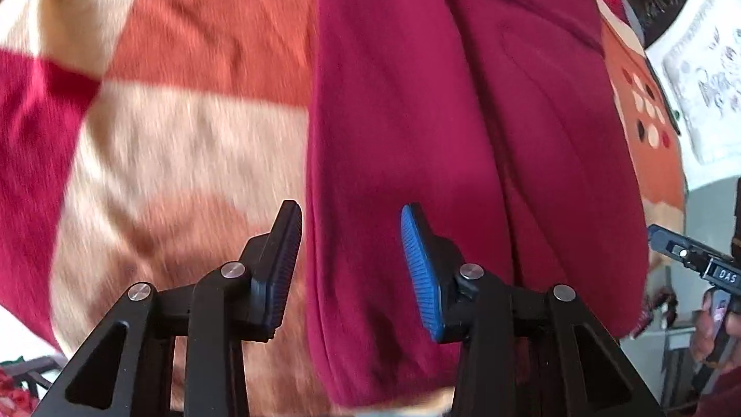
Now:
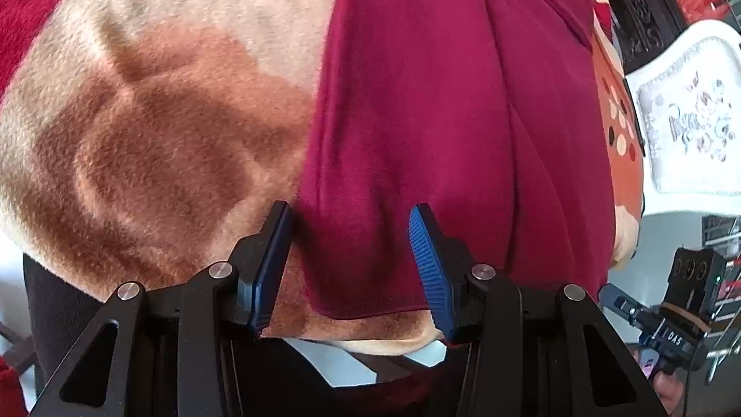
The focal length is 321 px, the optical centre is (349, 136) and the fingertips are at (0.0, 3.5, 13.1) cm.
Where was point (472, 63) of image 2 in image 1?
[460, 153]
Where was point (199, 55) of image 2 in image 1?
[194, 219]
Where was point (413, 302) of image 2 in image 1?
[424, 384]
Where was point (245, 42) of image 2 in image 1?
[231, 196]
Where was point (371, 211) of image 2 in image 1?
[371, 329]
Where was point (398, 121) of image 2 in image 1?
[388, 237]
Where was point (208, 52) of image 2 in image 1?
[201, 214]
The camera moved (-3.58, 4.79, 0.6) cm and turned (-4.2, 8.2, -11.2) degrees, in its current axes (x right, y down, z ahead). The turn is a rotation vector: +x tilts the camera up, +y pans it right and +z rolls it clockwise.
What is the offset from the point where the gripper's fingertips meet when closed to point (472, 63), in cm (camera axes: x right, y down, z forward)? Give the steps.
Match in image 1: (460, 153)
Lens distortion: too large to triangulate
Estimated depth ≈ 17.3 cm
Right of the camera ≈ 7.1 cm
Down from the camera ≈ -4.3 cm
Offset = (right, down, depth) − fingertips = (7.1, -4.3, 17.3) − (0.0, 3.5, 13.1) = (7.1, -7.8, 4.2) cm
Between the fingers? no
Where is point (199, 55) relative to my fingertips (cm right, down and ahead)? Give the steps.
Match in image 1: (194, 219)
Lens distortion: too large to triangulate
Estimated depth ≈ 12.1 cm
Right of the camera ≈ -6.3 cm
Down from the camera ≈ -3.4 cm
Offset = (right, down, depth) − fingertips = (-6.3, -3.4, 12.1) − (0.0, 3.5, 13.1) = (-6.3, -6.9, -1.0) cm
Between the fingers? no
